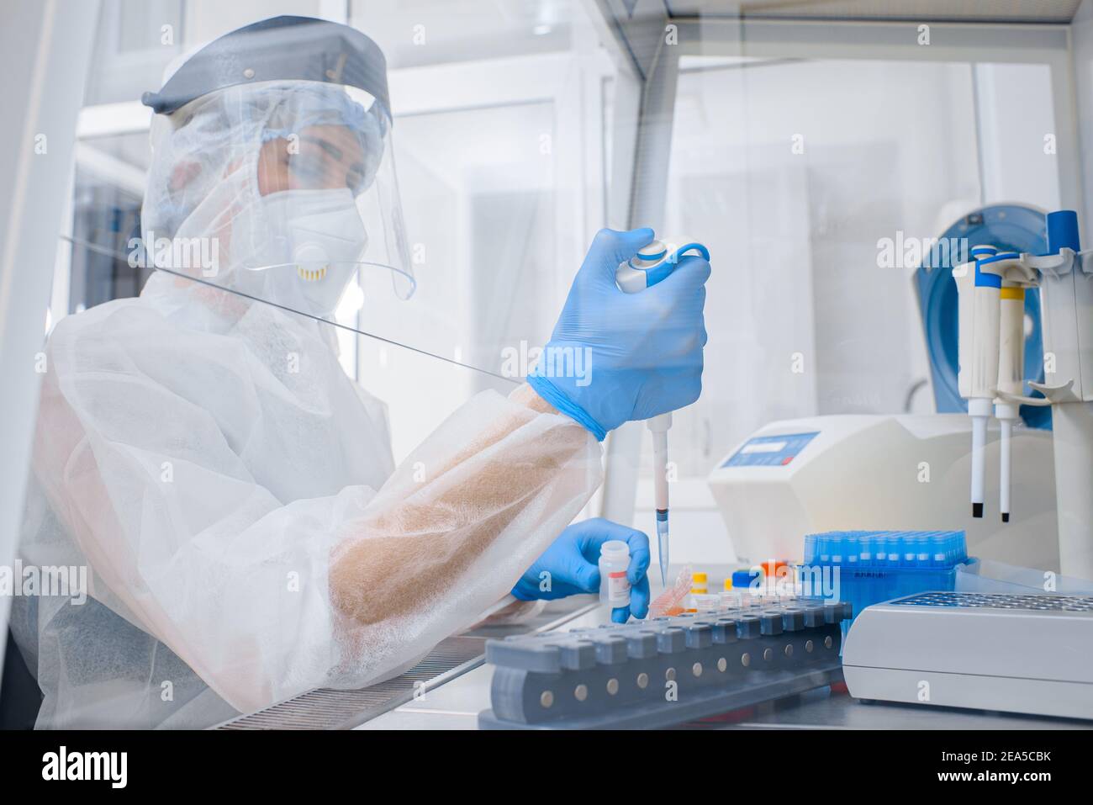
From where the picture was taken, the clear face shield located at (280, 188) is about 952 mm away.
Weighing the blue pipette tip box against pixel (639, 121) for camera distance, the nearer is the blue pipette tip box.
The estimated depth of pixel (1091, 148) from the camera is 1120 mm.
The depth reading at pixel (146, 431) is 836 mm.
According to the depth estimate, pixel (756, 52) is 1322 mm from the camera.
